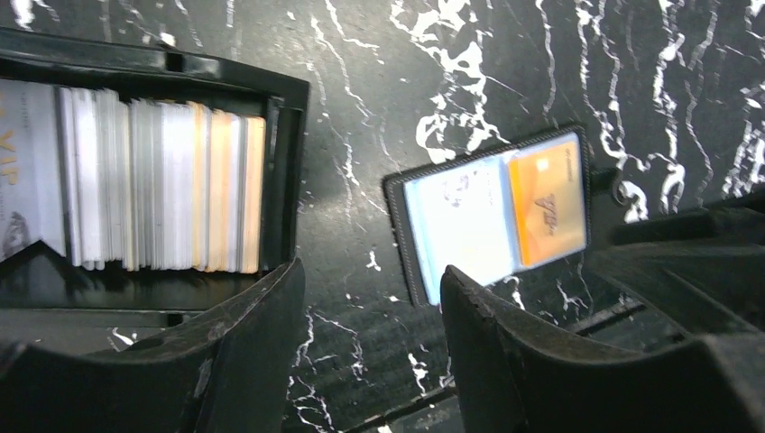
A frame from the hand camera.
Input: In this picture, the orange credit card located at 546,171 is left of the gripper or right?
Output: right
Input: how much further forward from the fingertips to the orange credit card located at 546,171
Output: 125mm
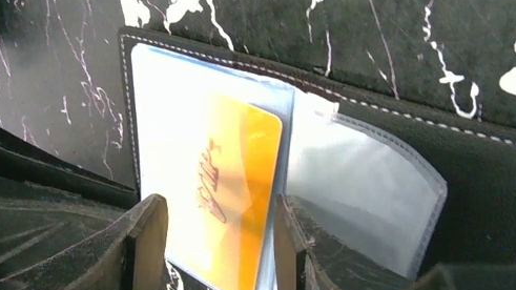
Input: In this picture, the card holder located at 508,167 is left of the gripper or right?
Output: right
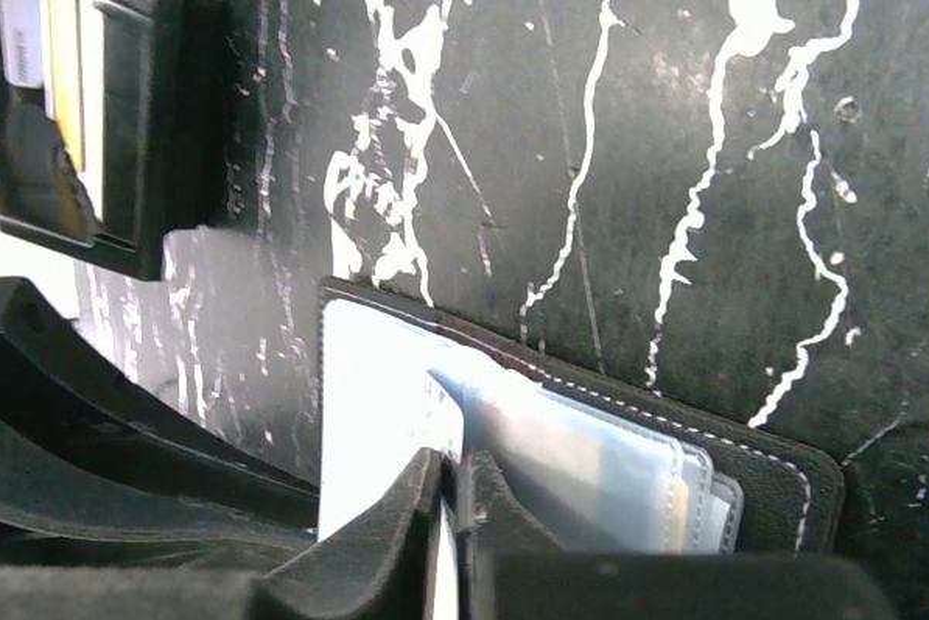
Input: In this picture, the white credit card located at 24,58 is left of the gripper or right?
Output: left
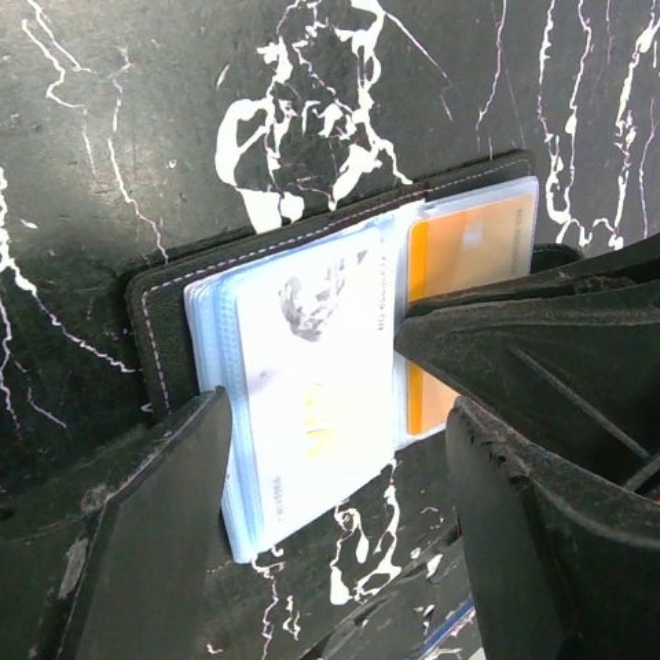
Input: In this picture, the orange credit card located at 468,248 is left of the gripper or right?
Output: right
